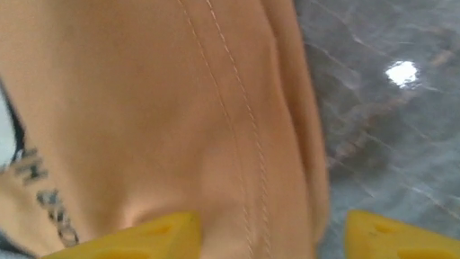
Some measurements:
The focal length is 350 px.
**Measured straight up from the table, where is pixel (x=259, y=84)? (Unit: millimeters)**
0 millimeters

